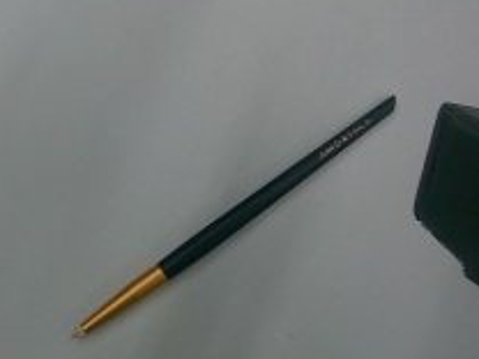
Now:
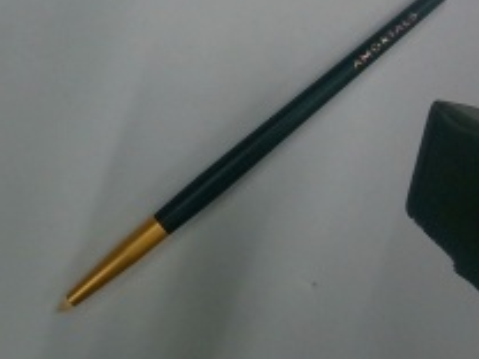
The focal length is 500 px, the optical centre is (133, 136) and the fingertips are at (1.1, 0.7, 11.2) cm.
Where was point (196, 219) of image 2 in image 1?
[194, 268]
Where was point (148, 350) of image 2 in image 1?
out of view
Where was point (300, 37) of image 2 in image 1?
[280, 133]
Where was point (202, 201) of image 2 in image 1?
[199, 252]
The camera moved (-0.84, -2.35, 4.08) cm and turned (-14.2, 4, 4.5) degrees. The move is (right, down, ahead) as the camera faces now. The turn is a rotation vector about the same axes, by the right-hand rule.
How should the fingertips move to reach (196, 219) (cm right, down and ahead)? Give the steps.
Match in image 1: (194, 268)
Lens distortion: small
Without the rotation = (194, 268) rotated by (14.2, -4, -4.5) degrees = (162, 137)
Shift in y = 137 - 219 = -82 px
Pixels from centre = 137 - 136 = 1 px
Depth = (focal length * move down - pixels from centre * move ahead) / shift = (500 * (-2.35) - 1 * 4.08) / (-82) = (-1175 - 4.08) / (-82) = -1179.08 / (-82) = 14.4 cm
Right of the camera = (x - centre x) * depth / focal length = (196 - 133) * 14.4 / 500 = 1.8 cm
Down from the camera = (y - centre y) * depth / focal length = (219 - 136) * 14.4 / 500 = 2.4 cm
Offset = (right, down, depth) - fingertips = (1.8, 2.4, 14.4) - (1.1, 0.7, 11.2) = (0.7, 1.7, 3.2) cm
Would closing now pinch that exact spot? no
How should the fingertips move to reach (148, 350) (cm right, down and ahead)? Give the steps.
Match in image 1: out of view, so can't triangulate
Estimated depth ≈ 14.9 cm
Right of the camera = (x - centre x) * depth / focal length = (148 - 133) * 14.9 / 500 = 0.4 cm
Down from the camera = (y - centre y) * depth / focal length = (350 - 136) * 14.9 / 500 = 6.4 cm
Offset = (right, down, depth) - fingertips = (0.4, 6.4, 14.9) - (1.1, 0.7, 11.2) = (-0.7, 5.7, 3.7) cm
Would closing now pinch that exact spot? no
